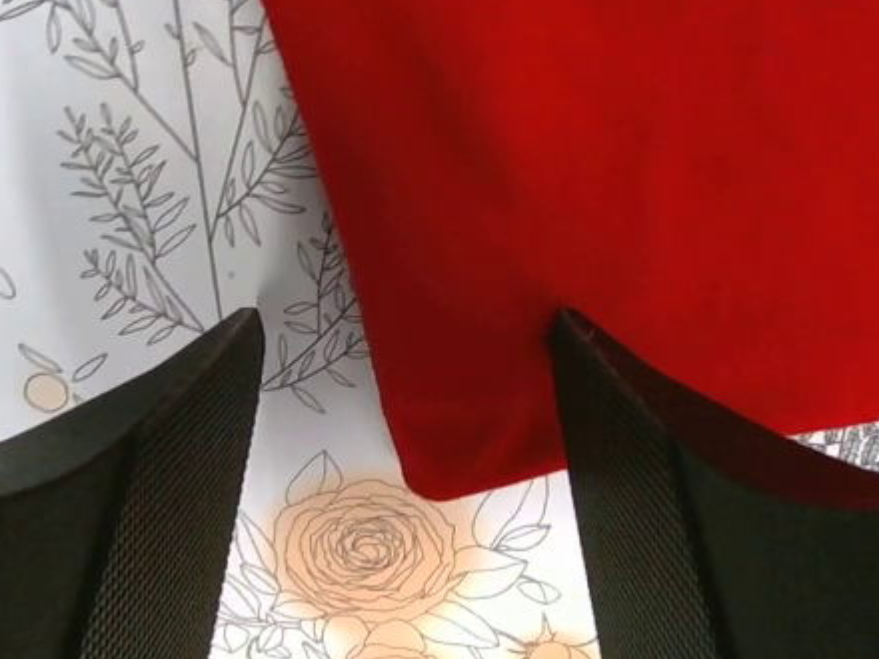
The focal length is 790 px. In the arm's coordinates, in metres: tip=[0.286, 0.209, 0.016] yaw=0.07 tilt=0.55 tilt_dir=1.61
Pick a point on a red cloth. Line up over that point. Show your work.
Red cloth: pixel (662, 30)
Going straight down, the gripper lands at: (404, 325)
Error right in the picture: about 0.044 m
Error up in the picture: about 0.055 m
Picture right, in the arm's axes = (cos(yaw), sin(yaw)) = (cos(0.07), sin(0.07)) = (0.998, 0.070)
Picture up, in the arm's axes = (-sin(yaw), cos(yaw)) = (-0.070, 0.998)
Move = error right * picture right + error up * picture up = 0.044 * (0.998, 0.070) + 0.055 * (-0.070, 0.998) = (0.040, 0.058) m
New position = tip + move = (0.286, 0.209) + (0.040, 0.058) = (0.326, 0.267) m
Distance to move = sqrt(0.040^2 + 0.058^2) = 0.070 m
Lined up before moving (within 0.02 m)? 0.070 >= 0.02, so no
